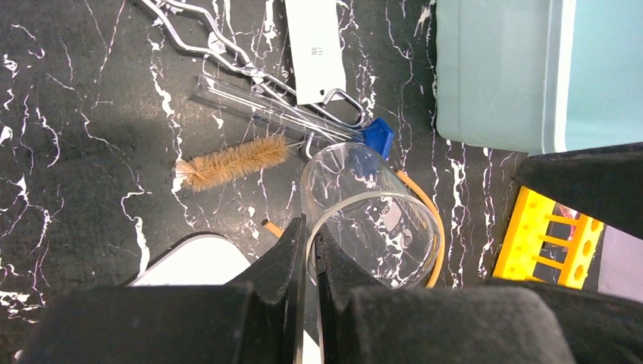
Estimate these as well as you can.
<question>What's the depth to the brush (metres)? A rough figure will do. Number only.</question>
<answer>0.26</answer>
<question>Next: overall length of the brush. Answer in metres. A rough figure will do. Number only.</question>
<answer>0.09</answer>
